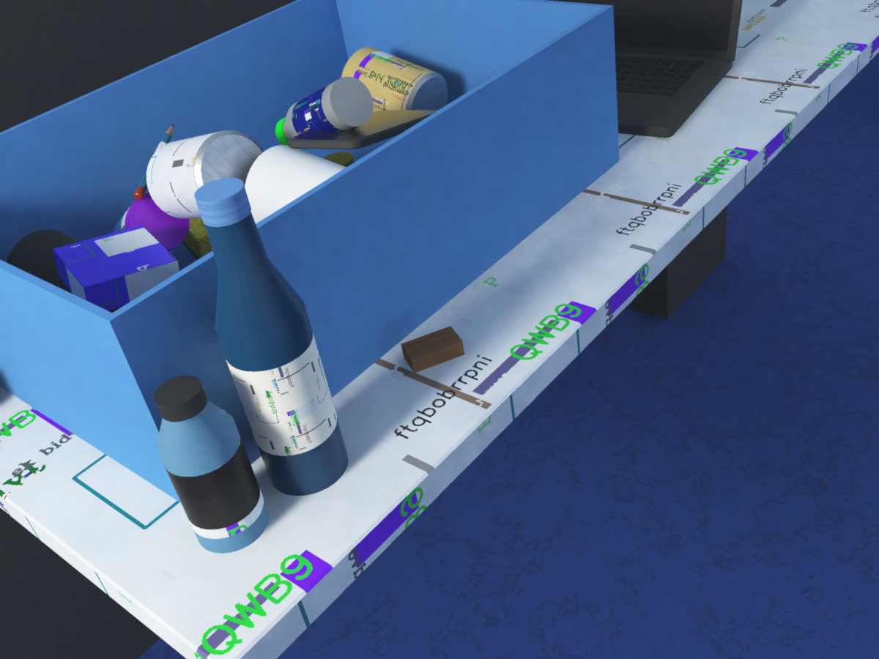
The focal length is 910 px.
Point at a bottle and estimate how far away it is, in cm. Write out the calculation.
Location: (209, 467)
Endpoints: (171, 479), (244, 447)
Apparent size = √((244 − 171)² + (479 − 447)²) = 80 px
True size ≈ 5.0 cm
Distance from the camera = focal length × true size ÷ apparent size = 910 × 5.0 ÷ 80 = 56.9 cm
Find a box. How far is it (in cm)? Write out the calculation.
Location: (114, 266)
Endpoints: (65, 283), (172, 255)
Apparent size = √((172 − 65)² + (283 − 255)²) = 111 px
True size ≈ 9.2 cm
Distance from the camera = focal length × true size ÷ apparent size = 910 × 9.2 ÷ 111 = 75.4 cm
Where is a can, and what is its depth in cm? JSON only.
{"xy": [396, 81], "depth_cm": 101.3}
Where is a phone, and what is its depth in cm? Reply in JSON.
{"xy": [362, 133], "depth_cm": 79.1}
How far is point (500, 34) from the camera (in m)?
1.001
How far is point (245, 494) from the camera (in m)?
0.602
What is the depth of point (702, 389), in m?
1.987
